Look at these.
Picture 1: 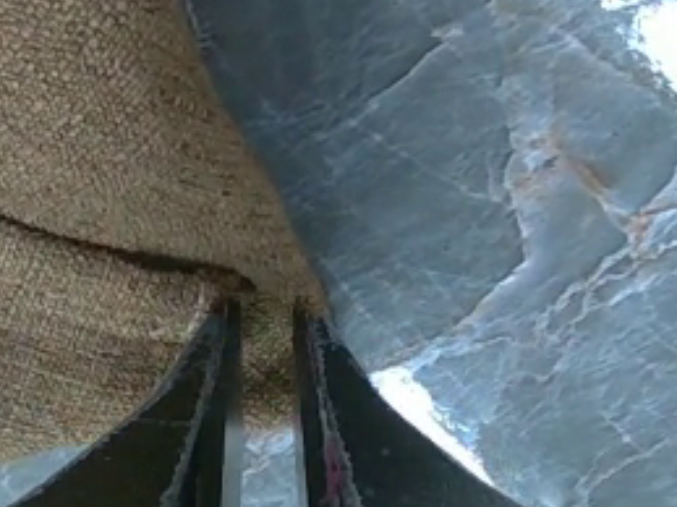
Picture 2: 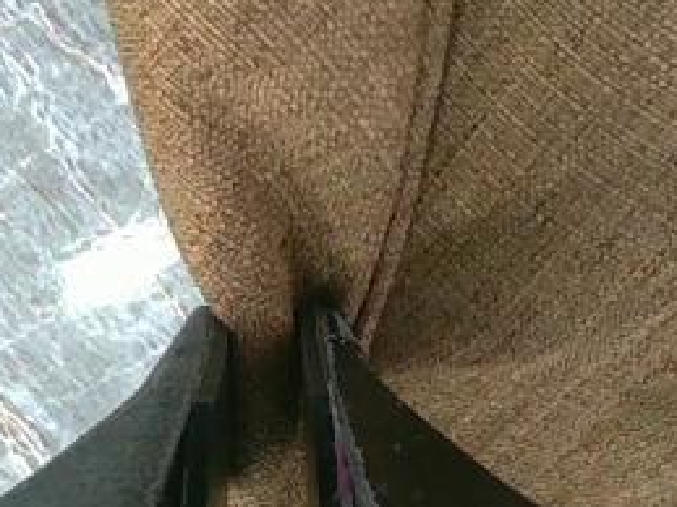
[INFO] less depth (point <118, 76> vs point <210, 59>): Point <210, 59>
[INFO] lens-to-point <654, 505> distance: 16.4cm
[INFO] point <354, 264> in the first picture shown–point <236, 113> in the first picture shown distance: 3.0cm
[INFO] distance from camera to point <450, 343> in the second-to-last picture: 16.0cm
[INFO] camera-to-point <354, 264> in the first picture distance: 15.1cm
